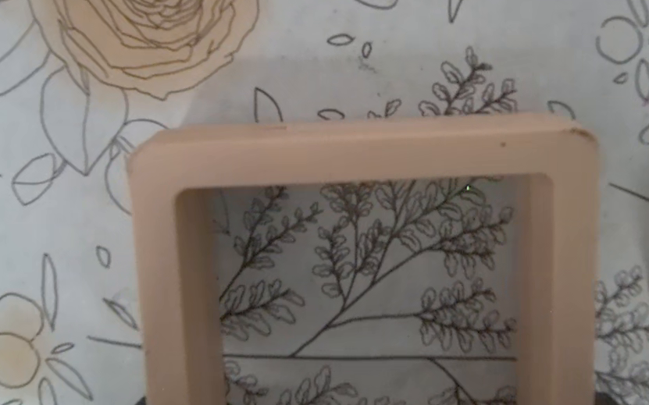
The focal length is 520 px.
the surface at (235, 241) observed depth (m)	0.102
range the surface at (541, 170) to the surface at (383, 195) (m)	0.032
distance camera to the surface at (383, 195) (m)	0.098
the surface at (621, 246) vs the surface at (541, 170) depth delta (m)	0.024
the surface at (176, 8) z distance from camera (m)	0.092
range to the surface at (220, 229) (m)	0.102
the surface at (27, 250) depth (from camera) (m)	0.106
